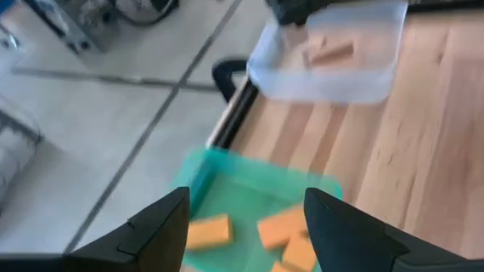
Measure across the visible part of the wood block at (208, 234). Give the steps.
Real size ≈ 3.4 cm
Edges: (205, 218), (211, 246)
Size in pixels = √((211 - 205)² + (246 - 218)²) = 29 px
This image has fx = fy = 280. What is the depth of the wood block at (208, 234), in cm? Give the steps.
Depth = focal length · real size / size in pixels = 280 · 3.4 / 29 = 32.8 cm
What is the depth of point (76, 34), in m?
3.367
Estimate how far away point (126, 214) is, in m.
1.744
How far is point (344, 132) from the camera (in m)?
0.344
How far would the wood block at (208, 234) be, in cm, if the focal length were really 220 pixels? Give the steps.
Depth = focal length · real size / size in pixels = 220 · 3.4 / 29 = 25.8 cm
